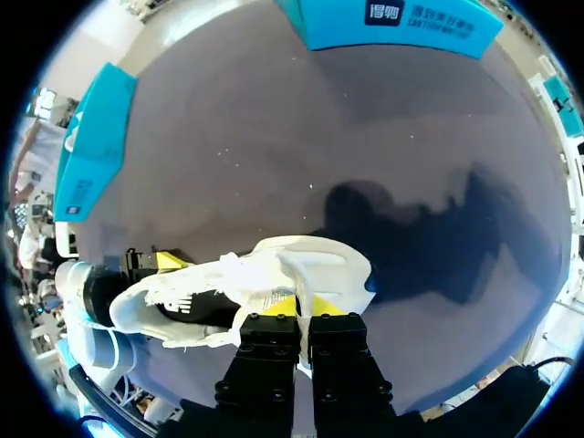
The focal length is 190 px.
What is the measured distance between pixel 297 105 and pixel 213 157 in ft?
0.396

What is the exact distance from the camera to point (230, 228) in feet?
0.688

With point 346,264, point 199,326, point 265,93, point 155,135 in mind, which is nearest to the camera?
point 346,264

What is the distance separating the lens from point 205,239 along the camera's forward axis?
0.215 metres

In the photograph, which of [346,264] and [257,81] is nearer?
[346,264]

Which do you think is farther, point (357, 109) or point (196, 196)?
point (196, 196)

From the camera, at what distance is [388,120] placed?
0.182 metres

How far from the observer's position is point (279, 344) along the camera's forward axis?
0.072 m

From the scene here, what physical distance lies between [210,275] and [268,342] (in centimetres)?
11.6

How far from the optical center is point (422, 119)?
0.574 feet

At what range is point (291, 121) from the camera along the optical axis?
0.645ft

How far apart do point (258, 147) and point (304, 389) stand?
32.9 centimetres

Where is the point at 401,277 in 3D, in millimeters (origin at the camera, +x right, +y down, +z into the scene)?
(106, 58, 185)

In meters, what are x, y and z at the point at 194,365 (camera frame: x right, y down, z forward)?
(-0.198, 0.254, 0.232)

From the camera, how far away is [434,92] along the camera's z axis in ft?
0.554

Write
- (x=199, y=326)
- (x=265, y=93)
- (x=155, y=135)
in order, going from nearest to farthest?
(x=199, y=326)
(x=265, y=93)
(x=155, y=135)

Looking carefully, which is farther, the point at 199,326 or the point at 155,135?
the point at 155,135

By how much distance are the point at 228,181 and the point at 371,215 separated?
0.164 metres

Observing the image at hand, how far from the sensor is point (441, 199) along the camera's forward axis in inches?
6.92

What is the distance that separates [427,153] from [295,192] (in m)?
0.159

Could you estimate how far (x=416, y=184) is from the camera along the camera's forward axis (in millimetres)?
180

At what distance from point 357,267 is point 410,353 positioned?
0.572 feet

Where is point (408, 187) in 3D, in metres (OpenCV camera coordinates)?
(0.110, -0.039, 0.181)
